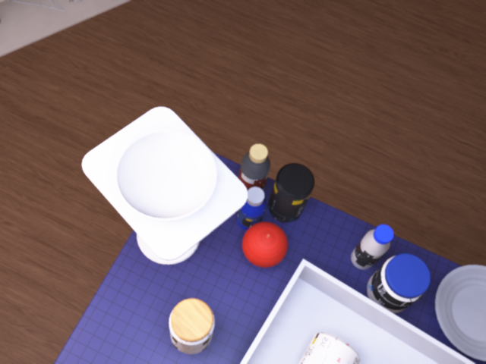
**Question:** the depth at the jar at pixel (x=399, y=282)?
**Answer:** Close to 95.9 cm.

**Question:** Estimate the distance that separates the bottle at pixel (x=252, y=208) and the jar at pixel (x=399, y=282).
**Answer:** It comes to 26.8 cm.

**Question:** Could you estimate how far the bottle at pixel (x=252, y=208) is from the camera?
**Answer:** About 101.4 cm.

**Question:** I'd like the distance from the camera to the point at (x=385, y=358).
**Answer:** About 101.3 cm.

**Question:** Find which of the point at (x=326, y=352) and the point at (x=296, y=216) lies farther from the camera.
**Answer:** I'd go with the point at (x=296, y=216).

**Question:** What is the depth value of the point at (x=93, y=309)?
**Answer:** The depth is 100.8 cm.

